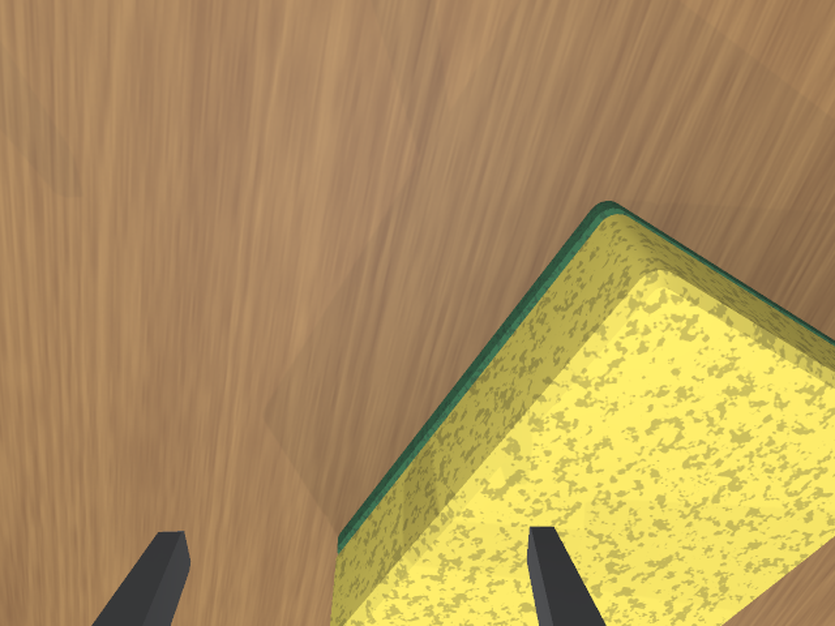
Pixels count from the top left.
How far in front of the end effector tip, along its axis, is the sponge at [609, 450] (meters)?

about 0.007 m

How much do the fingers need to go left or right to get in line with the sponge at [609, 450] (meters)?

right: 0.045 m

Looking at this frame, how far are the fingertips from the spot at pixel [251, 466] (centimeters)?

about 5.2 cm

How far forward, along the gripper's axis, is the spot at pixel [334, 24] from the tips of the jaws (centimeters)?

about 3.6 cm

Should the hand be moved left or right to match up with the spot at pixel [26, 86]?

left

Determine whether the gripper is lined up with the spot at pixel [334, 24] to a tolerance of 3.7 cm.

no

